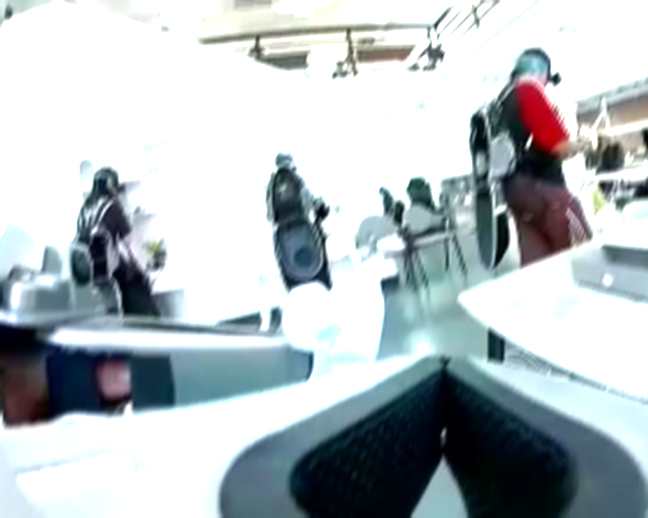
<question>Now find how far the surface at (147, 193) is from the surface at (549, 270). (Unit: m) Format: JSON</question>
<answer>{"answer_m": 3.43}</answer>
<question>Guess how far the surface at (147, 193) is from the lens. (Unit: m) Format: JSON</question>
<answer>{"answer_m": 3.32}</answer>
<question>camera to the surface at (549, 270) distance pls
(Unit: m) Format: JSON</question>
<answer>{"answer_m": 0.79}</answer>
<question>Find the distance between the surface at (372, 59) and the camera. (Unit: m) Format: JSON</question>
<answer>{"answer_m": 5.15}</answer>
